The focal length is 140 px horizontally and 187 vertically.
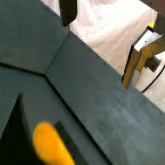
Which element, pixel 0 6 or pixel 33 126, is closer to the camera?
pixel 33 126

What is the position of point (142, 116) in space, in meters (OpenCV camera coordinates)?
(0.173, 0.073, 0.389)

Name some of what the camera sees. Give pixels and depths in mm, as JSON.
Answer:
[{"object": "peg", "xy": [55, 152], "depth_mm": 135}, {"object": "fixture", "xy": [16, 148], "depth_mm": 163}]

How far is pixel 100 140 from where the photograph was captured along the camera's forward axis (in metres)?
0.35

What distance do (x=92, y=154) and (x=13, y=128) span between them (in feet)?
0.68

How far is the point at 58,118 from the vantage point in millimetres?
348

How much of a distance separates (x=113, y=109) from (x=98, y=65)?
0.15 meters

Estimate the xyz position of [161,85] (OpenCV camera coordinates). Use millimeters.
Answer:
(287, 7, 489)

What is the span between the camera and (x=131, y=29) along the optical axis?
0.55 m

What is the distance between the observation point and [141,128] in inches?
14.57

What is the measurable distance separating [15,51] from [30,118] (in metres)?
0.18

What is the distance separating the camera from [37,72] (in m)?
0.45

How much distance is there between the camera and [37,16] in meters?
0.46

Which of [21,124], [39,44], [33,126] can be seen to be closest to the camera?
[21,124]

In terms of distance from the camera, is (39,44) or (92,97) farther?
(39,44)

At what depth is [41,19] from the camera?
479 mm

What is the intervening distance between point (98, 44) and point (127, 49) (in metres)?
0.13

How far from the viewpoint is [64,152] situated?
0.521 ft
